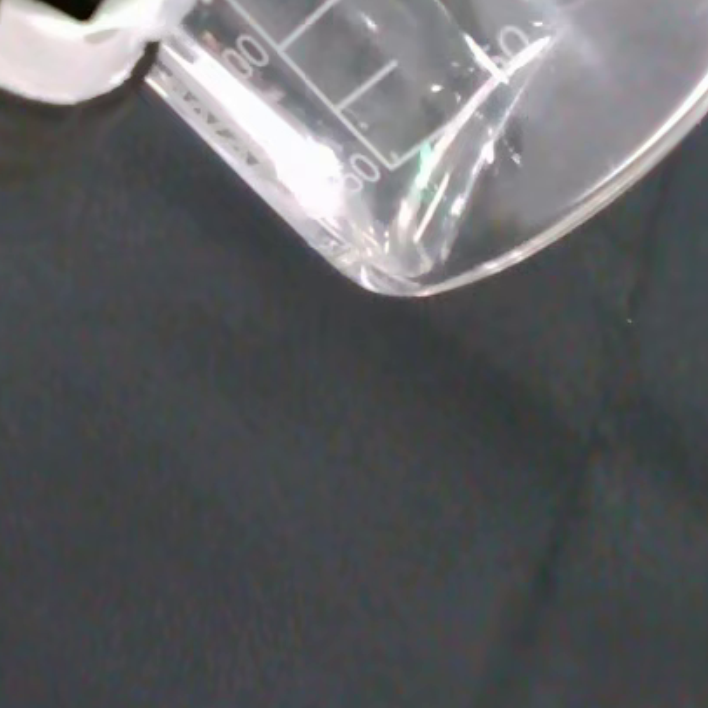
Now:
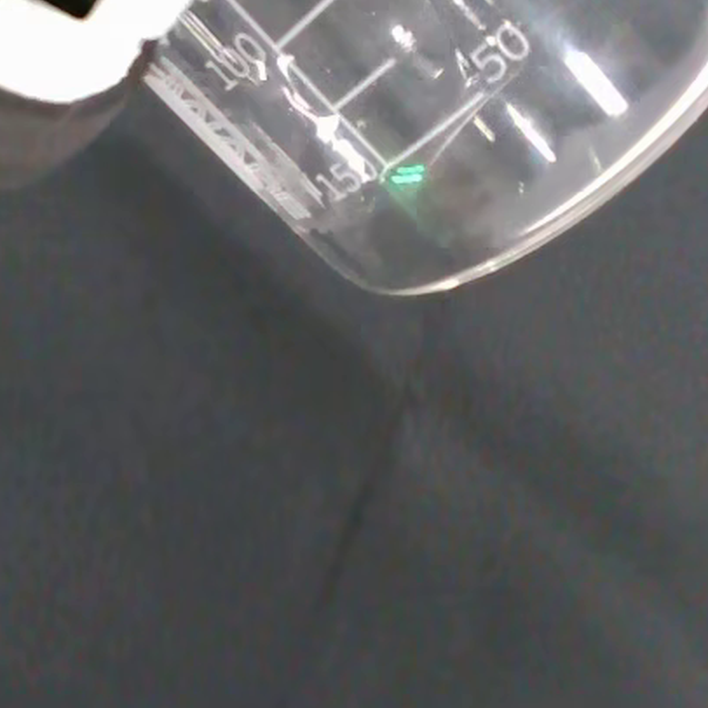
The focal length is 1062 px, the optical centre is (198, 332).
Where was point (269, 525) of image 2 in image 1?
[442, 582]
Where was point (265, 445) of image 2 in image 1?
[430, 492]
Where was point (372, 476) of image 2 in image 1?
[561, 528]
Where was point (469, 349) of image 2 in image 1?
[664, 385]
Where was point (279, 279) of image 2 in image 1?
[431, 314]
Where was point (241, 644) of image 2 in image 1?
out of view
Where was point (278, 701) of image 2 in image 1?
out of view
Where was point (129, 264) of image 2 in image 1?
[263, 302]
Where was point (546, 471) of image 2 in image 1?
out of view
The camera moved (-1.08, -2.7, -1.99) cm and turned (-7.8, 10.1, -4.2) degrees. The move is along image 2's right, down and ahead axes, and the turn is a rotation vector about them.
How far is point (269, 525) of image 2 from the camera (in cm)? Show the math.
Same point in image 1: (442, 582)
Lens distortion: small
Corrected for the turn = (442, 582) rotated by (7.8, -10.1, 4.2) degrees = (234, 439)
Parallax in y = 439 - 525 = -86 px
Pixels from centre = 439 - 332 = 107 px
Depth = (focal length * move down - pixels from centre * move ahead) / parallax = (1062 * (-2.7) - 107 * (-1.99)) / (-86) = (-2867.4 - (-212.93)) / (-86) = -2654.47 / (-86) = 30.9 cm
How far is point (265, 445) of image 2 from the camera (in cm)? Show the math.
Same point in image 1: (430, 492)
Lens distortion: small
Corrected for the turn = (430, 492) rotated by (7.8, -10.1, 4.2) degrees = (231, 353)
Parallax in y = 353 - 445 = -92 px
Pixels from centre = 353 - 332 = 21 px
Depth = (focal length * move down - pixels from centre * move ahead) / parallax = (1062 * (-2.7) - 21 * (-1.99)) / (-92) = (-2867.4 - (-41.79)) / (-92) = -2825.61 / (-92) = 30.7 cm
